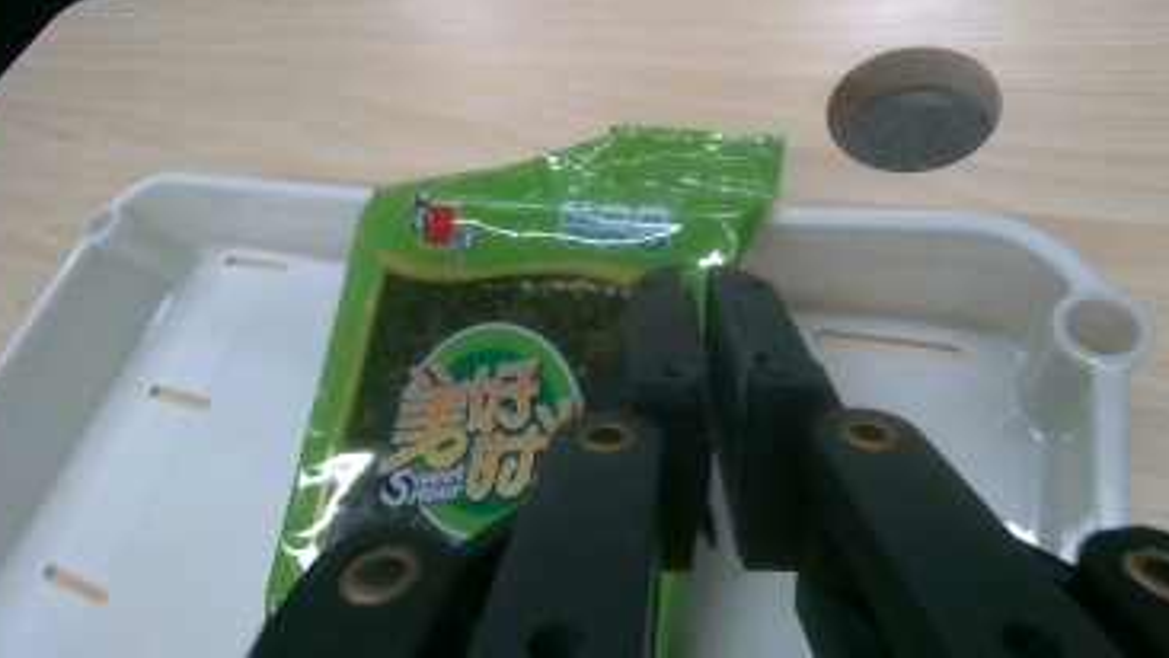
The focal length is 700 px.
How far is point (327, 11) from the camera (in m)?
0.348
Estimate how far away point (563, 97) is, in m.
0.263
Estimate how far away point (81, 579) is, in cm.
22.0
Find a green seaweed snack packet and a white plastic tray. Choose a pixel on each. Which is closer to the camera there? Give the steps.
Green seaweed snack packet: at (499, 257), depth ≈ 17.1 cm
White plastic tray: at (135, 413), depth ≈ 24.7 cm
Comparison: 17.1 < 24.7
Answer: green seaweed snack packet
